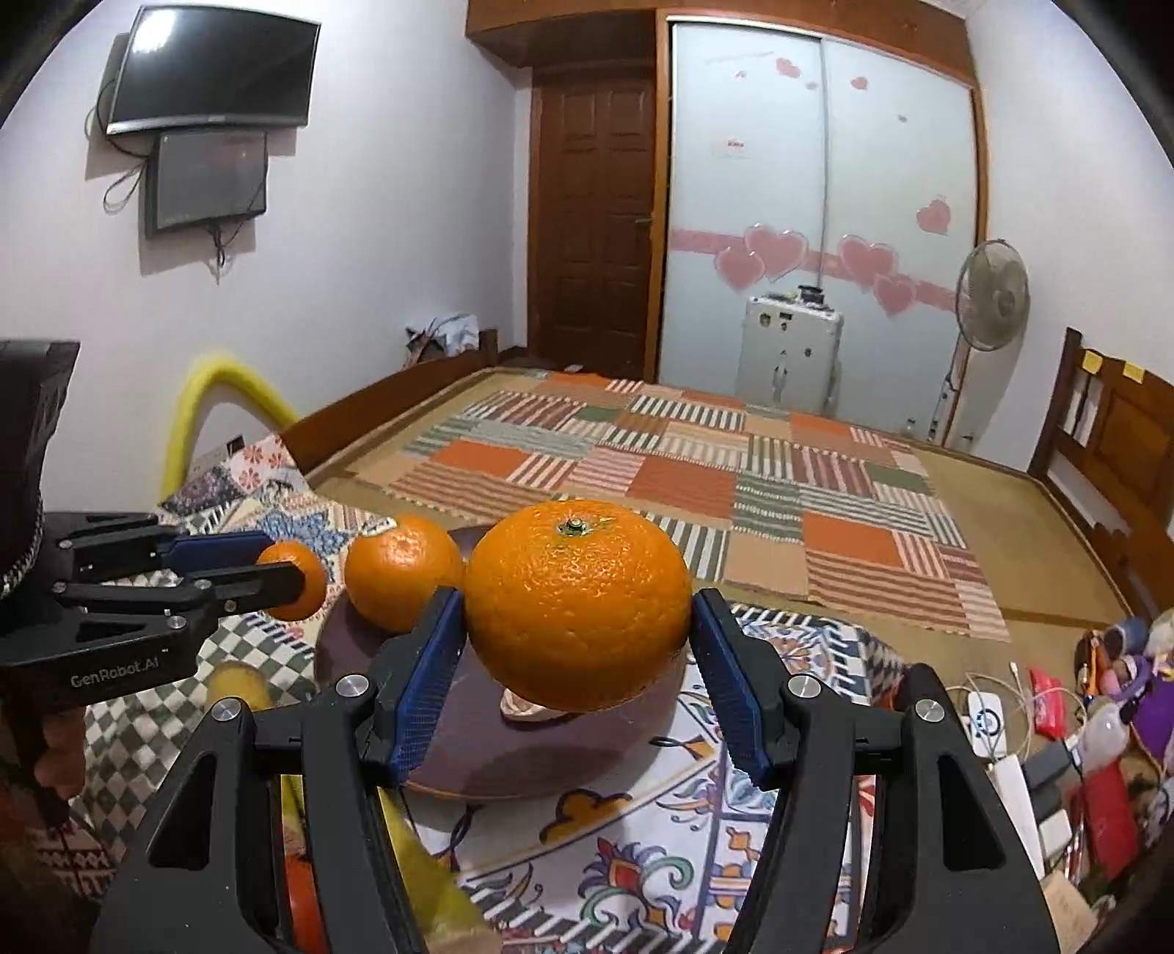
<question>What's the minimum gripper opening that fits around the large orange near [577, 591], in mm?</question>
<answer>Around 57 millimeters</answer>
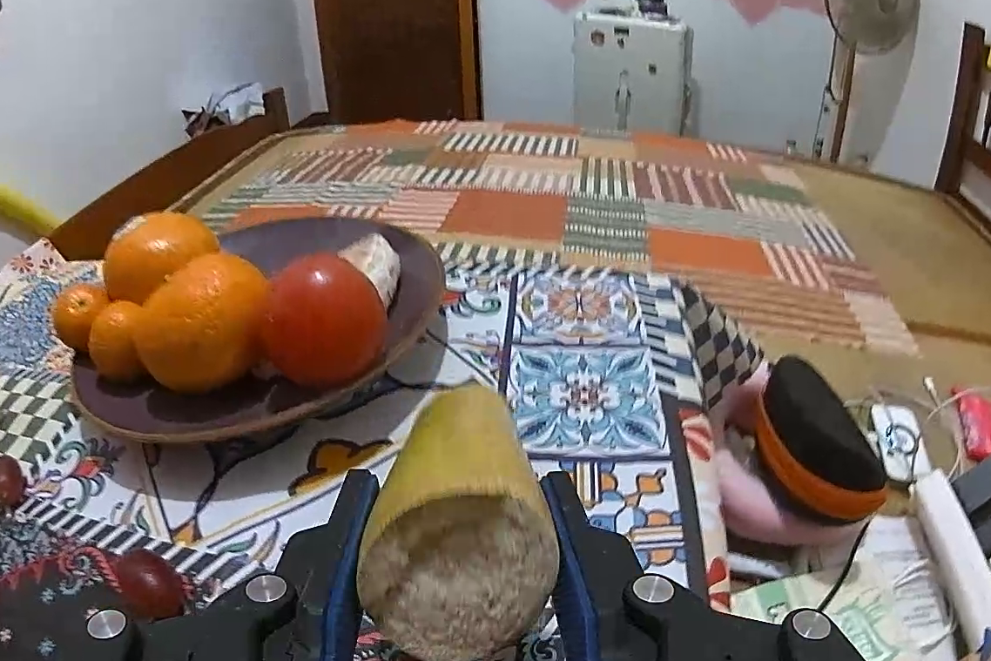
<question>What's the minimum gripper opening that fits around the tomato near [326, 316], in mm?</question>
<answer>Around 44 millimeters</answer>
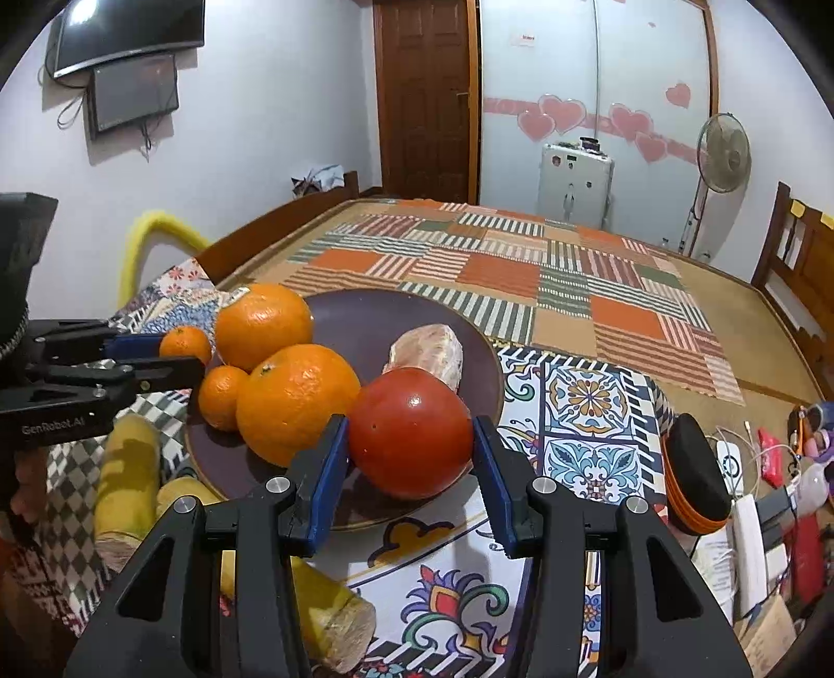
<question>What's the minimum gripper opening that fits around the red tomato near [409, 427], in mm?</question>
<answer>Around 48 millimeters</answer>
